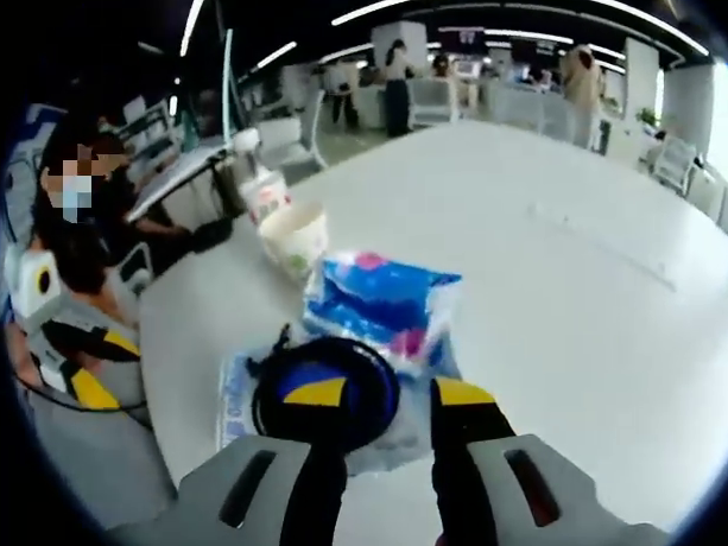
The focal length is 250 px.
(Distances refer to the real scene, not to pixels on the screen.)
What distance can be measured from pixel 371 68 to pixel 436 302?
4.317 meters

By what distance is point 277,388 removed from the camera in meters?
0.180

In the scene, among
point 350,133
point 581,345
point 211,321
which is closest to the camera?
point 581,345

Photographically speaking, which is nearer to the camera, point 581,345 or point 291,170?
point 581,345

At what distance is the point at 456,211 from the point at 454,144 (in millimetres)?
359

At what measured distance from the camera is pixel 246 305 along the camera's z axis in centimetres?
28.0

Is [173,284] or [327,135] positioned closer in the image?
[173,284]

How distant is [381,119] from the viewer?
10.605 feet

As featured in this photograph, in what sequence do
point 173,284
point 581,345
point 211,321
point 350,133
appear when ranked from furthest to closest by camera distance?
point 350,133, point 173,284, point 211,321, point 581,345

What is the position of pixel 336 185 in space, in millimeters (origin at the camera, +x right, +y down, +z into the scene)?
(-55, -171, 474)

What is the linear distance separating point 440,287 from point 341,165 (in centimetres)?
48.0

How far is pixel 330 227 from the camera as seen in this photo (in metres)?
0.366

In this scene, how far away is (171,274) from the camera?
375 mm

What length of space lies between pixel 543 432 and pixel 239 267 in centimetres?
40.3

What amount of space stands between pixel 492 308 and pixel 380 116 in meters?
3.807

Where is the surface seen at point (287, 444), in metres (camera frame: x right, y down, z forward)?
(-0.022, 0.047, 0.056)

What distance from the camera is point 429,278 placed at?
0.232 metres

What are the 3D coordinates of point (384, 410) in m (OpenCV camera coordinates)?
(0.013, 0.095, 0.155)

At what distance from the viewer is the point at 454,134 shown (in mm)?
643

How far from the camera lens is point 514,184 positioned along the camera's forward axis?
378 mm

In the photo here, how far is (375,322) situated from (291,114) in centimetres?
468.2

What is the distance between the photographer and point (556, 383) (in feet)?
0.483

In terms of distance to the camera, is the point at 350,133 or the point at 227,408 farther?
the point at 350,133
